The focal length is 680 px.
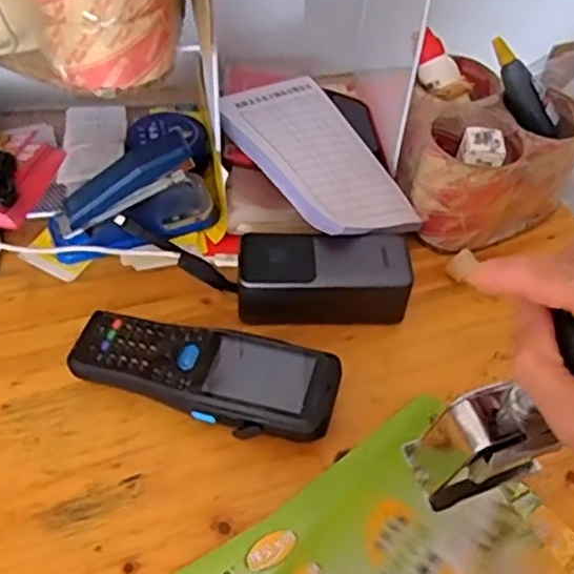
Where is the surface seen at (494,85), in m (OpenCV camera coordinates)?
(0.187, -0.181, 0.600)

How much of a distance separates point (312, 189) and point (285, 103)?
0.111 meters

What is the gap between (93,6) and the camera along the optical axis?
0.397 meters

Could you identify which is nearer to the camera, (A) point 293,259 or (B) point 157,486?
(B) point 157,486

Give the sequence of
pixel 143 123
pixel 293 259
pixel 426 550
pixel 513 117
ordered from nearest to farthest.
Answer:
pixel 426 550
pixel 293 259
pixel 513 117
pixel 143 123

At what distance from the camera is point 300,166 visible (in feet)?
1.796

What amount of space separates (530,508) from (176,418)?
239 millimetres

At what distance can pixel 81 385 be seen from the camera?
1.579 feet

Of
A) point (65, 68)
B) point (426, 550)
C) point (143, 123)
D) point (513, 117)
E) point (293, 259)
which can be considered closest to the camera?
point (426, 550)

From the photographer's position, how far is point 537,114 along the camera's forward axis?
55.6cm

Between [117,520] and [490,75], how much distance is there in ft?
1.543

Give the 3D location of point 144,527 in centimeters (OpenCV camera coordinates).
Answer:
(-8.6, 14.6, 42.5)

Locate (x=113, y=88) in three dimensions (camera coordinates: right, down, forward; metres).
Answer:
(-0.109, -0.125, 0.437)

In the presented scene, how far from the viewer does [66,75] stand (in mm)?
433

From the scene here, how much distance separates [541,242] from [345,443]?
27.2 centimetres

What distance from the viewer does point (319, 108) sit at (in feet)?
1.990

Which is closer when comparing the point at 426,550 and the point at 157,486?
the point at 426,550

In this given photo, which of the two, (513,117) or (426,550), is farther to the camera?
(513,117)

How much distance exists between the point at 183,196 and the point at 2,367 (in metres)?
0.193

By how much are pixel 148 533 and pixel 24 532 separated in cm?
7.2

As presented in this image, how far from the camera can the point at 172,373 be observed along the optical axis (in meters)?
0.458

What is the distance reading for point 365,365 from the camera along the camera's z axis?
1.654ft

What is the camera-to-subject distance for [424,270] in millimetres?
544
